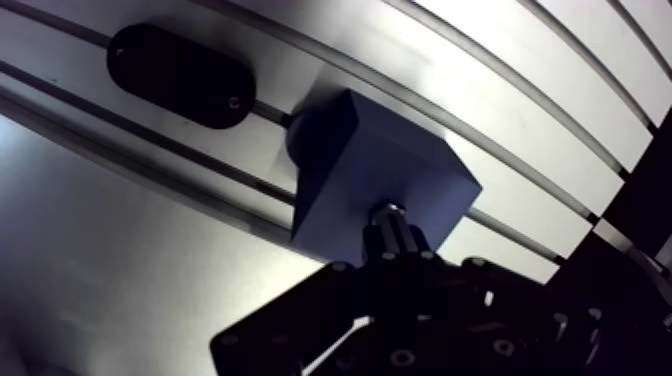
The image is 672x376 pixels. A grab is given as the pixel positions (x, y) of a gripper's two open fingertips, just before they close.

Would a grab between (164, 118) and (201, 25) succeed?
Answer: Yes

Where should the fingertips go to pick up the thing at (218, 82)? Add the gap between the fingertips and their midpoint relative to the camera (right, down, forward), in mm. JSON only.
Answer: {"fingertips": [[162, 117], [201, 25]], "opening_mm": 66, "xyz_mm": [-89, -75, 222]}

